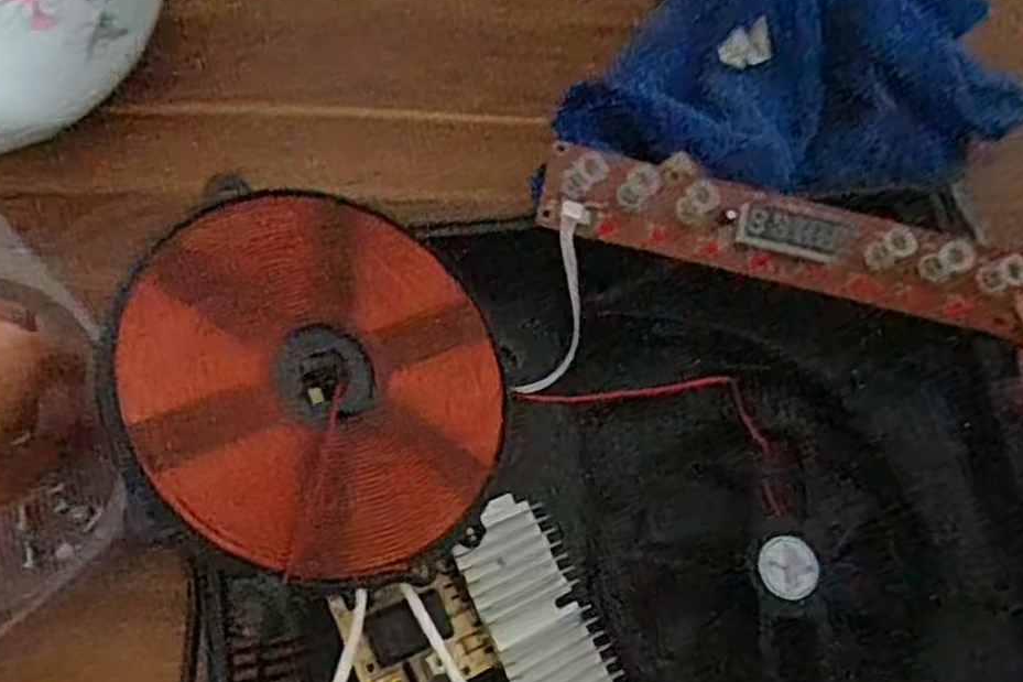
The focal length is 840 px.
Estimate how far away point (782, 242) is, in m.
0.34
